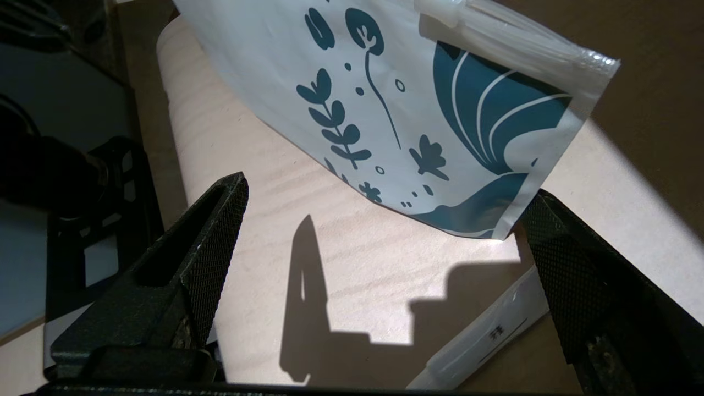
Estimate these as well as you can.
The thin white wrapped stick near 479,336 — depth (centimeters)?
~12.7 centimeters

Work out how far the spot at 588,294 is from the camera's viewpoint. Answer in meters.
~0.080 meters

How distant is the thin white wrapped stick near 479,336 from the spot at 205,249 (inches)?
~3.9 inches

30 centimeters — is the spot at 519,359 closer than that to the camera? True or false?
true

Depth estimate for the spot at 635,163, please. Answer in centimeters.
~14.0 centimeters

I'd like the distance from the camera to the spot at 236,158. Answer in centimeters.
~20.2 centimeters

